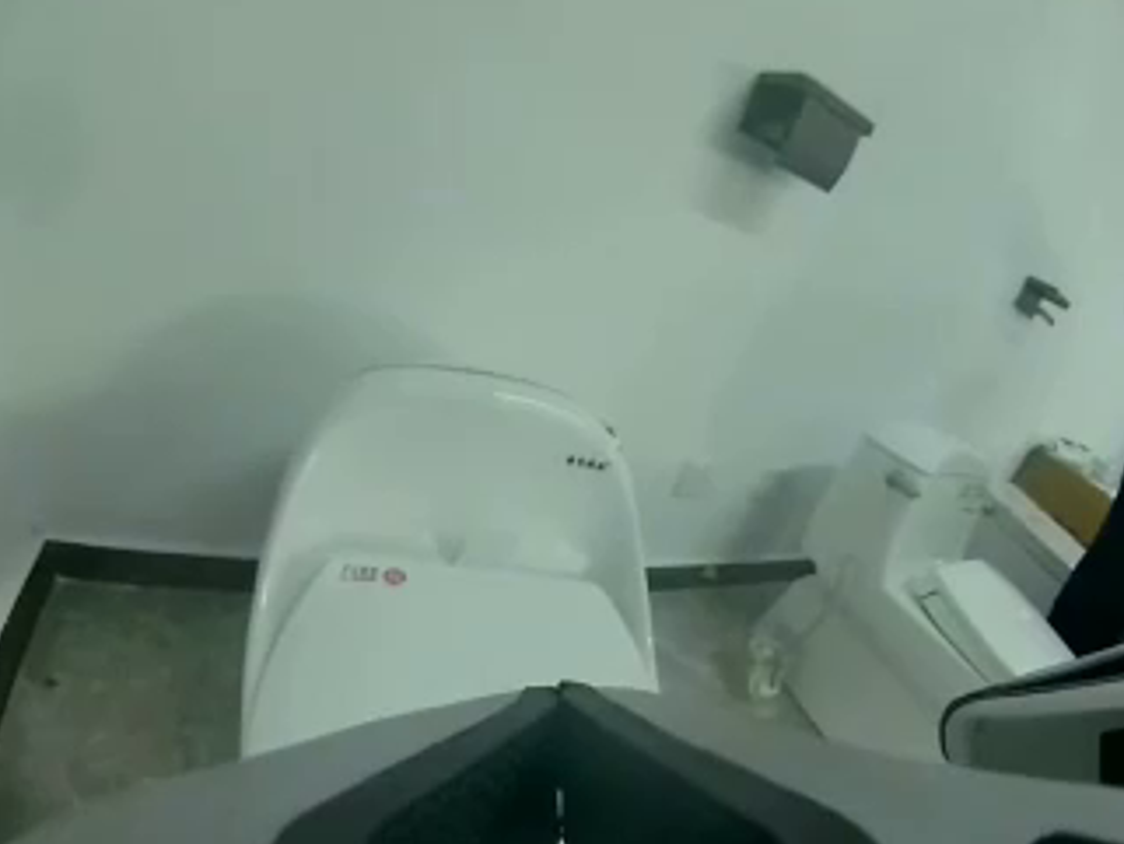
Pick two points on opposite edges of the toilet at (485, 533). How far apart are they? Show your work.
Real size ≈ 39.9 cm
Endpoints: (262, 571), (635, 509)
Apparent size = √((635 − 262)² + (571 − 509)²) = 378 px
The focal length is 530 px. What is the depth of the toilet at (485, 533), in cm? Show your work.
Depth = focal length × real size / apparent size = 530 × 39.9 / 378 = 55.9 cm
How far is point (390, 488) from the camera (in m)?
0.538
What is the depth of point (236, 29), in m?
0.476
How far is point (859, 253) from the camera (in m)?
0.926
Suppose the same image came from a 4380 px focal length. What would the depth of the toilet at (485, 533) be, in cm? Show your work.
Depth = focal length × real size / apparent size = 4380 × 39.9 / 378 = 462.3 cm
